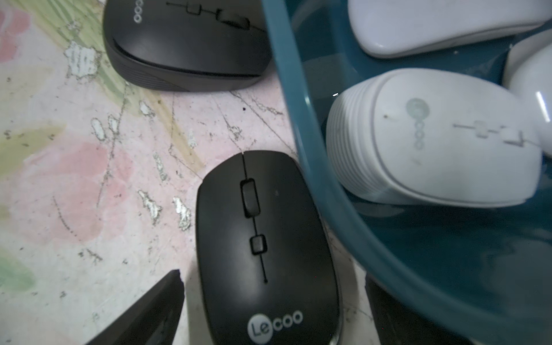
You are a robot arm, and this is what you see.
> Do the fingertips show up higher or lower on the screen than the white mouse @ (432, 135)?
The fingertips are lower in the 2D image.
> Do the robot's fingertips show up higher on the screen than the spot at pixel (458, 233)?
No.
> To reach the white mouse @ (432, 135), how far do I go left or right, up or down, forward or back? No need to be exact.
You'd move 6 centimeters to the right, 6 centimeters up and 1 centimeter forward.
